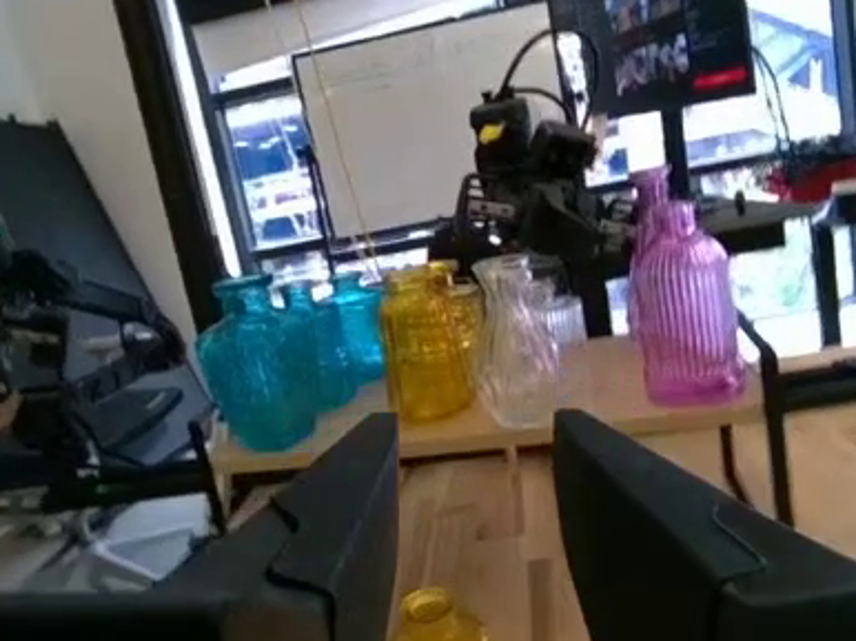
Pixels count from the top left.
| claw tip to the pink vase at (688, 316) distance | 39.3cm |
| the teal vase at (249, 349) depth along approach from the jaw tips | 38.3cm |
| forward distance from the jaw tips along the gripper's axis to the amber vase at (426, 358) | 38.1cm |
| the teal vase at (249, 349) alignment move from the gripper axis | left 12.7cm, then down 14.9cm |
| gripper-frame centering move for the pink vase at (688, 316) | right 16.8cm, then down 10.7cm |
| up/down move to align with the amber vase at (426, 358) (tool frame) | down 15.5cm |
